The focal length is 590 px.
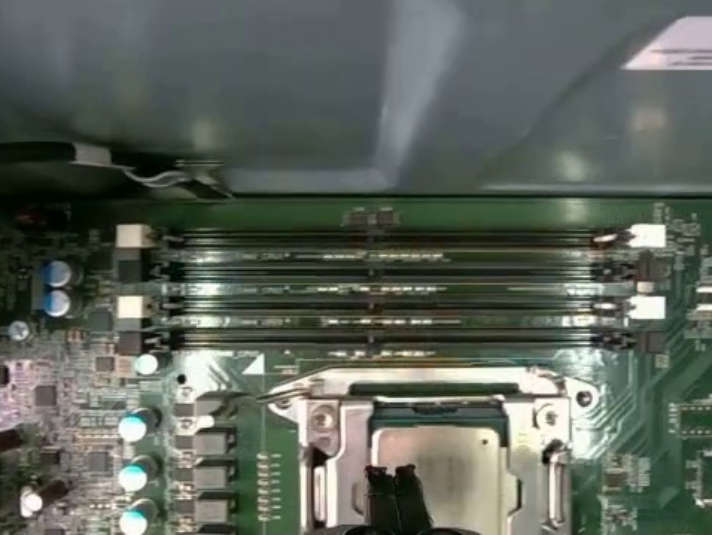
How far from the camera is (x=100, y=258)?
18.8cm

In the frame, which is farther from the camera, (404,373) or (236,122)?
(404,373)

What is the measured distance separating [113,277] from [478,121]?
0.422 feet

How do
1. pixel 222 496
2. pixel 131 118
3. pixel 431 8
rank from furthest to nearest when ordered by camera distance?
pixel 222 496 > pixel 131 118 > pixel 431 8

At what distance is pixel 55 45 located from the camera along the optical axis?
0.09 metres

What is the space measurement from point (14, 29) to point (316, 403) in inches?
5.06

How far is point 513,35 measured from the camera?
0.245 feet

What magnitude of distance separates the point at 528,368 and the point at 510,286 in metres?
0.03

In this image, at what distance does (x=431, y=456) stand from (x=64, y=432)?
0.12 meters

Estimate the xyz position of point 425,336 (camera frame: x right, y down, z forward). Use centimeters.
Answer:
(2.2, 2.2, 18.5)

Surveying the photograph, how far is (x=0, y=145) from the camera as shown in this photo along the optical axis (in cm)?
12.9

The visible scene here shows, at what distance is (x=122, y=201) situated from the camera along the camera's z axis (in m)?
0.19

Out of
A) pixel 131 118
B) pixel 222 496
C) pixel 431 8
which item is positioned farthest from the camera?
pixel 222 496

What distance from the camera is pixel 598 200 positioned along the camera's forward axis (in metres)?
0.19

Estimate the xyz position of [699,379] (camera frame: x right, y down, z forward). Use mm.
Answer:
(111, 36, 186)

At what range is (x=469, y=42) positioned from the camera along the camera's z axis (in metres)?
0.08

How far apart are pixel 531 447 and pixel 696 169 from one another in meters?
0.09

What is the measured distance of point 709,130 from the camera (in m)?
0.12

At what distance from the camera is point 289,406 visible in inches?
7.27

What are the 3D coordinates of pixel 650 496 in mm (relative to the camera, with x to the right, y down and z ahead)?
(95, 74, 185)

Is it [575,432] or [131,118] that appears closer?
[131,118]

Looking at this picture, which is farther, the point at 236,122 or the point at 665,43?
the point at 236,122

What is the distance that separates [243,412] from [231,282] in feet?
0.14
